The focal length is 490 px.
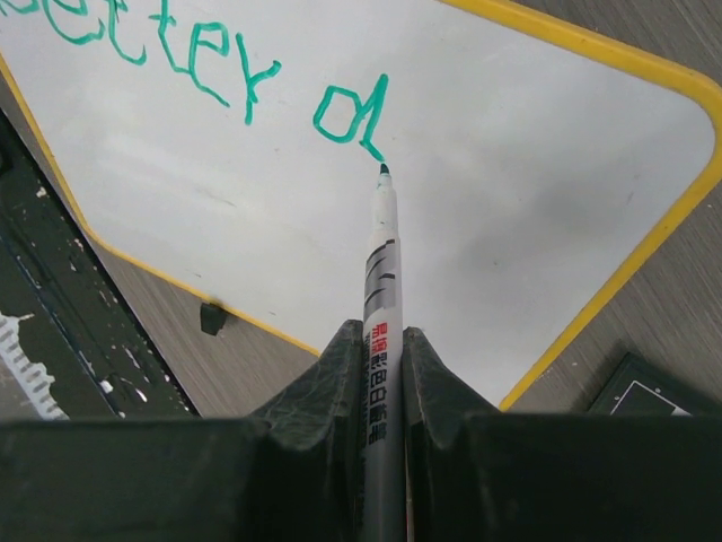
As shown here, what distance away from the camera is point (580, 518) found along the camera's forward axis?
29 mm

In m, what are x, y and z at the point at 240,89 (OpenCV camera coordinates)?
(-0.051, -0.078, 0.213)

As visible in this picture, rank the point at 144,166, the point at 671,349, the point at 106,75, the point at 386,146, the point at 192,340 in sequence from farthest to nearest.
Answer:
the point at 192,340 → the point at 671,349 → the point at 144,166 → the point at 106,75 → the point at 386,146

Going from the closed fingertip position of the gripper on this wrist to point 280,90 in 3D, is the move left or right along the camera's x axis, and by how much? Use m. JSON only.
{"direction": "left", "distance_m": 0.040}

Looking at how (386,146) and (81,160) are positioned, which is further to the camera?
(81,160)

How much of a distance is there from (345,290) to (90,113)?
174 mm

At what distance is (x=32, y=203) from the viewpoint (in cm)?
44.6

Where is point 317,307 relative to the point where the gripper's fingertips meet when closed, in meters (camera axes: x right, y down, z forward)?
(-0.034, 0.004, 0.166)

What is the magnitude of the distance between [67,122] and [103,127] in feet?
0.105

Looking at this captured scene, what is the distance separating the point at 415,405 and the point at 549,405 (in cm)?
33.0

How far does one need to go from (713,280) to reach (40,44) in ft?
1.485

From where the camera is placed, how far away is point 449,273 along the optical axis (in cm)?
22.4

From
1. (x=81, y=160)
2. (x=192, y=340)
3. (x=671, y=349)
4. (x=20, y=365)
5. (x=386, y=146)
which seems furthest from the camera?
(x=20, y=365)

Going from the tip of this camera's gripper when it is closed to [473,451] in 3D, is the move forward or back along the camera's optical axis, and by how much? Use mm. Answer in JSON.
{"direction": "back", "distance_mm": 111}

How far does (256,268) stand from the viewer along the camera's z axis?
0.318 meters

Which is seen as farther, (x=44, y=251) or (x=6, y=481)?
(x=44, y=251)

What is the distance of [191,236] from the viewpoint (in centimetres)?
33.1

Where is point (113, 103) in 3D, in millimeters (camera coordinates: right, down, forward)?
(-130, -88, 266)

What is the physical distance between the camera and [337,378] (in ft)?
0.327

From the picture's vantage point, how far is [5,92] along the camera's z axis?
0.445 m

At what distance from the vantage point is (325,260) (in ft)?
0.893

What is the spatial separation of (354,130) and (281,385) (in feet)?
0.903

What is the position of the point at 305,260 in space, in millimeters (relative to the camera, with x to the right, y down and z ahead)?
(-31, -6, 283)

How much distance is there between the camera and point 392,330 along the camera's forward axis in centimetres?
12.0

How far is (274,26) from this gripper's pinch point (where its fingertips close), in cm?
12.2

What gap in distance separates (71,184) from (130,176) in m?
0.078

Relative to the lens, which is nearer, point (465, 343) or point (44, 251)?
point (465, 343)
